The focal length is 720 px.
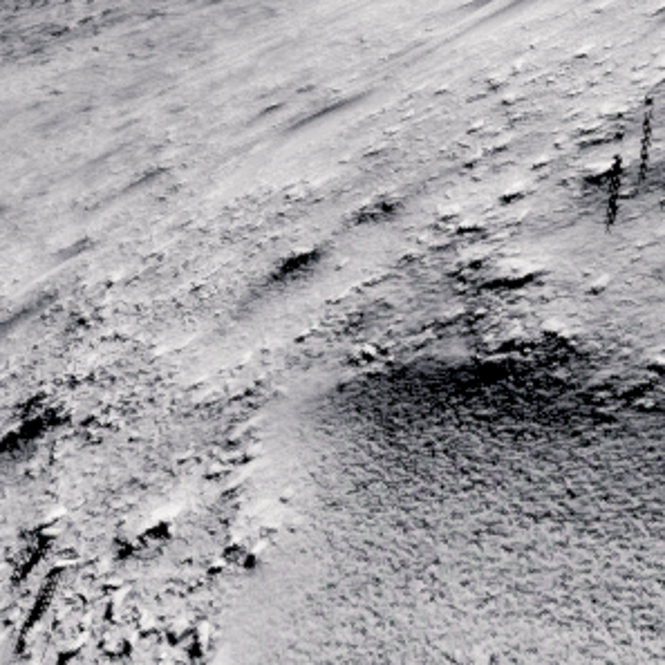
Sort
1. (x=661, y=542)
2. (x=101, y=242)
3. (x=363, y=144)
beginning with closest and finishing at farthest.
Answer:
(x=661, y=542) < (x=363, y=144) < (x=101, y=242)

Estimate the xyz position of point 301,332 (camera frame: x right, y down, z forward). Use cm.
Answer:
(-8, -2, 234)

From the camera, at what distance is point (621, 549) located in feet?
3.61

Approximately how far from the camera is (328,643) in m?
1.37

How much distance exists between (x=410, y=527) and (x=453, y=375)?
1.25 feet

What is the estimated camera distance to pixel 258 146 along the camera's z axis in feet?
18.7

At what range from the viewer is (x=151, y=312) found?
3502 millimetres

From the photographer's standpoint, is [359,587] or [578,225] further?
[578,225]

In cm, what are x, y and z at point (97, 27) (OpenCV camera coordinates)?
(-671, -886, 2071)

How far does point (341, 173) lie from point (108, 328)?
1.35 metres

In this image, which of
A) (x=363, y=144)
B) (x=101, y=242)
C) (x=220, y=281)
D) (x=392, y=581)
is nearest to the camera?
(x=392, y=581)

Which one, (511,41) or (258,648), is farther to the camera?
(511,41)

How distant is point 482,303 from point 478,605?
2.59ft

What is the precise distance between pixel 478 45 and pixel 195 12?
13.9 metres

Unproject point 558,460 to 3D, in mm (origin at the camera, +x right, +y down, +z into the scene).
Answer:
(409, 222, 1297)

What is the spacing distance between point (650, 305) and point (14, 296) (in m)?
5.54

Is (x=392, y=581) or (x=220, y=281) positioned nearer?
(x=392, y=581)

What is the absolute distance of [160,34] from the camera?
1561 centimetres

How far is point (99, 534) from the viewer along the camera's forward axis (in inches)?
86.6

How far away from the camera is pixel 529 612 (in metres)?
1.14

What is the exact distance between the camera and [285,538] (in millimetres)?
1654

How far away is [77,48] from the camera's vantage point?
762 inches

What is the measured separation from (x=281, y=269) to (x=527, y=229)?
121cm
